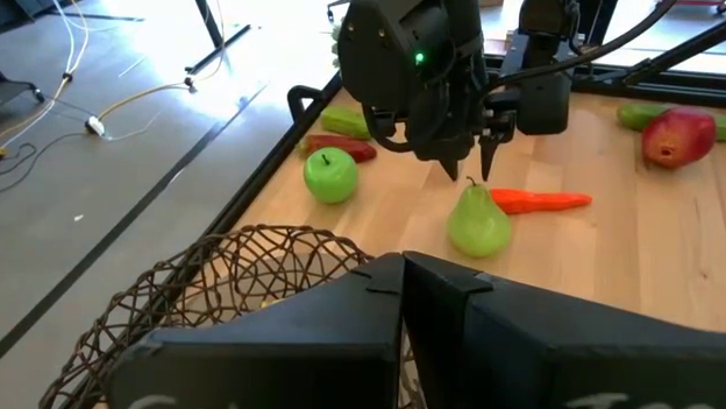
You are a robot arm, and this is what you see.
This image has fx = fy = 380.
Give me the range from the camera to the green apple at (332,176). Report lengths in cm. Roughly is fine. 56 cm
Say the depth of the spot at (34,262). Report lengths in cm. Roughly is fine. 173 cm
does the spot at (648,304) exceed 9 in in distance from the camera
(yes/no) yes
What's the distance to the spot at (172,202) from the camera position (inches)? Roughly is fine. 77 in
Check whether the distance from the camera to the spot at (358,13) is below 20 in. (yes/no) yes
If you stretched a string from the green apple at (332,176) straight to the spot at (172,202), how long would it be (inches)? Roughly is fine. 66 in
